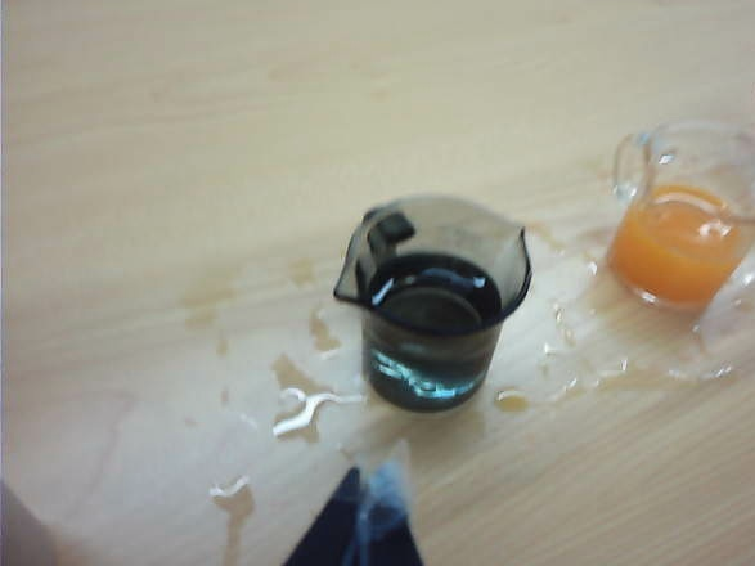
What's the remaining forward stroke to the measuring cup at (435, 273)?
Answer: 12.4 cm
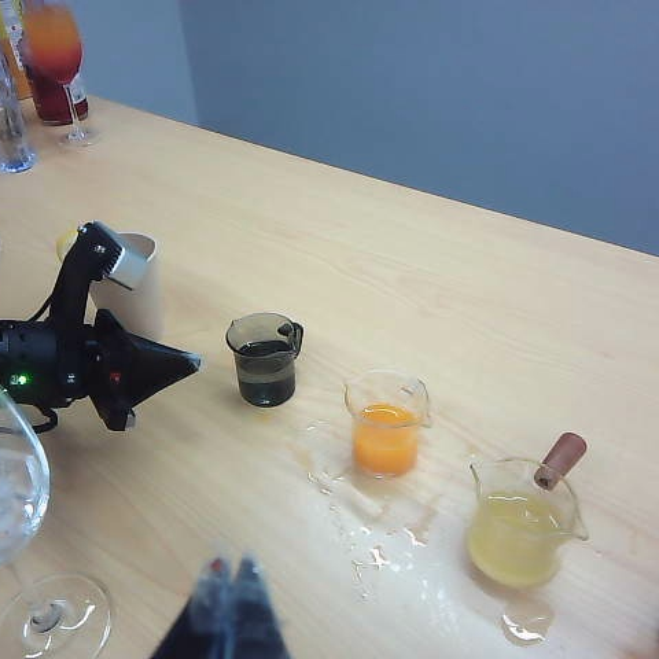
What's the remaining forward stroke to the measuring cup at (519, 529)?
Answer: 21.9 cm
